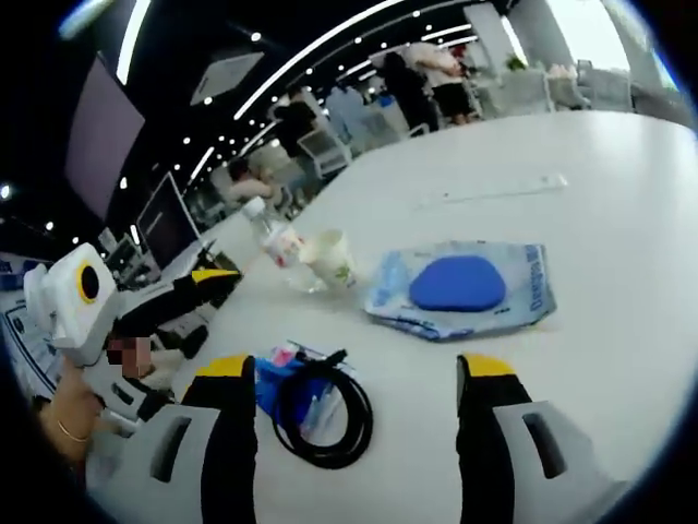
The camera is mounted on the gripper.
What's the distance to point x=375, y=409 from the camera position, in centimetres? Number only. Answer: 18.3
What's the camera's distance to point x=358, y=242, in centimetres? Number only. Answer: 43.2
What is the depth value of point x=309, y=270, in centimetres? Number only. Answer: 36.6
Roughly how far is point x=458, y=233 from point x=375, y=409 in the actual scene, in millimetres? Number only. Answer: 257
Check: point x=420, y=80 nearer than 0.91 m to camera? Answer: No.
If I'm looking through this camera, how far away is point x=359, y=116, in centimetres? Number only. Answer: 239.5
